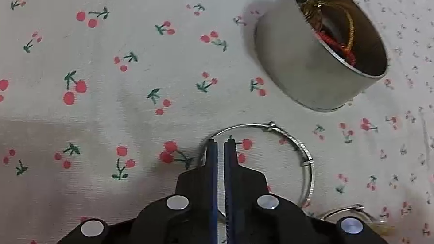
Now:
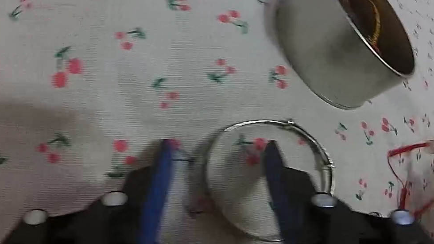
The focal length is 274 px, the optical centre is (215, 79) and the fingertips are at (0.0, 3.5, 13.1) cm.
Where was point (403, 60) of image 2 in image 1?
[377, 63]
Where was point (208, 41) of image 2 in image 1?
[193, 59]
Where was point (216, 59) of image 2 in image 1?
[201, 73]
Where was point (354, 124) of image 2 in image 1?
[333, 125]
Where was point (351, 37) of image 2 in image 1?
[318, 49]
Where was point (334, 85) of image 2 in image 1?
[309, 91]
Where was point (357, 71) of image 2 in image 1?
[329, 78]
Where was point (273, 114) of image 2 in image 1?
[256, 118]
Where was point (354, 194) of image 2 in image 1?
[334, 188]
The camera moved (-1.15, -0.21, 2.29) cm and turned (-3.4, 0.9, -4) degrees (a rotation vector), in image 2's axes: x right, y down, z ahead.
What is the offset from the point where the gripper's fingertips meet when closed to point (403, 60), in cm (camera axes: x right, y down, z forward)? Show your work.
Match in image 1: (377, 63)
Lens distortion: too large to triangulate
Depth ≈ 16.6 cm
Right of the camera ≈ 13.8 cm
Down from the camera ≈ -1.4 cm
From the fingertips = (right, down, depth) - fingertips = (13.8, -1.4, 16.6) - (0.0, 3.5, 13.1) = (13.8, -4.9, 3.5) cm
Between the fingers? no
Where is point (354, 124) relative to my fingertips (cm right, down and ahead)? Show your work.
Match in image 1: (333, 125)
Lens distortion: too large to triangulate
Depth ≈ 16.1 cm
Right of the camera ≈ 9.1 cm
Down from the camera ≈ 2.9 cm
From the fingertips = (right, down, depth) - fingertips = (9.1, 2.9, 16.1) - (0.0, 3.5, 13.1) = (9.1, -0.6, 3.0) cm
Between the fingers? no
